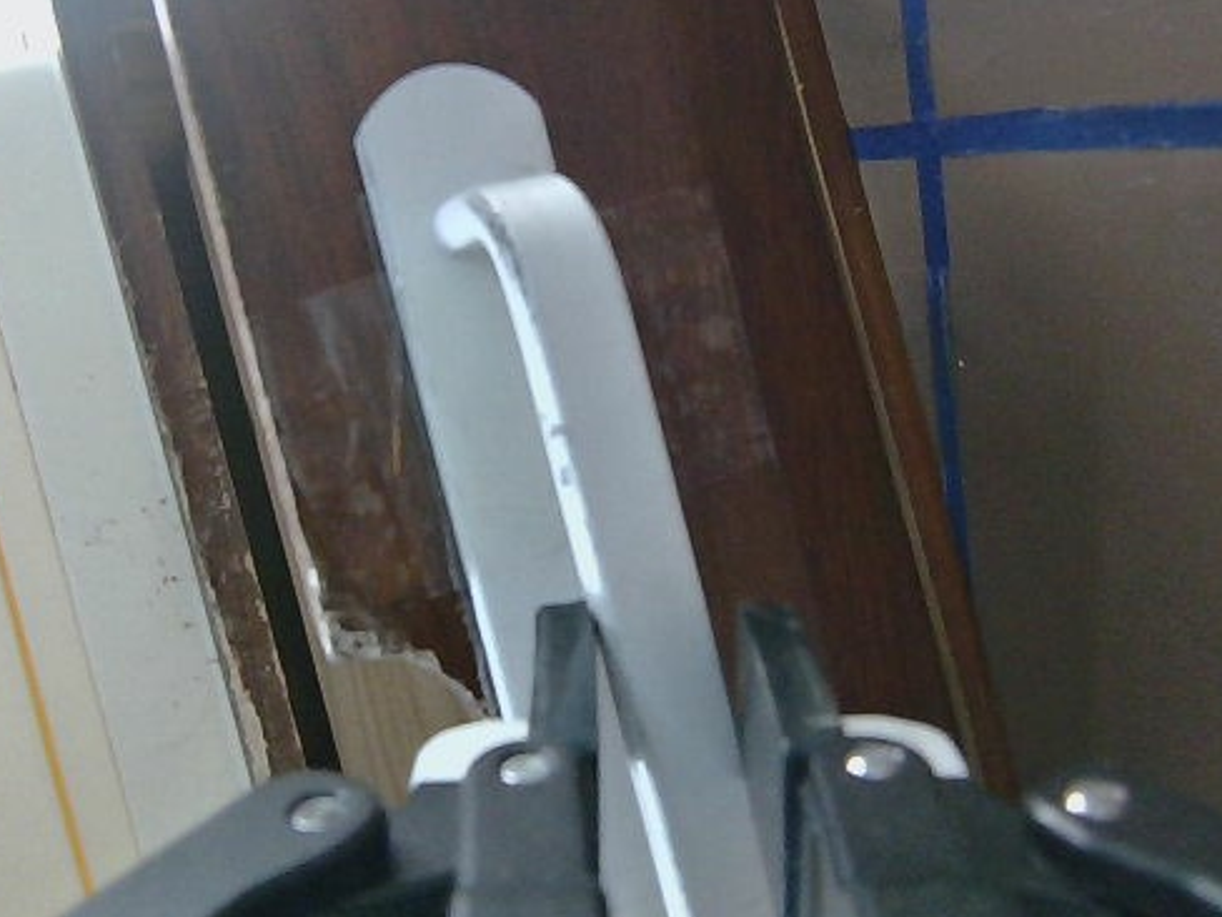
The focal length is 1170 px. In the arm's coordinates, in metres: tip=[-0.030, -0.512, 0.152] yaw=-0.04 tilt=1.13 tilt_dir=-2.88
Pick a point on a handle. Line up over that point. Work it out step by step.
Handle: at (579, 449)
Going straight down, the gripper lands: right of the picture
Error right in the picture ~ -0.001 m
Error up in the picture ~ 0.036 m
Picture right, in the arm's axes = (cos(yaw), sin(yaw)) = (cos(-0.04), sin(-0.04)) = (0.999, -0.040)
Picture up, in the arm's axes = (-sin(yaw), cos(yaw)) = (0.040, 0.999)
Move = error right * picture right + error up * picture up = -0.001 * (0.999, -0.040) + 0.036 * (0.040, 0.999) = (0.000, 0.036) m
New position = tip + move = (-0.030, -0.512) + (0.000, 0.036) = (-0.030, -0.476) m
Distance to move = sqrt(0.000**2 + 0.036**2) = 0.036 m
Already lined up (within 0.02 m)? 0.036 >= 0.02, so no
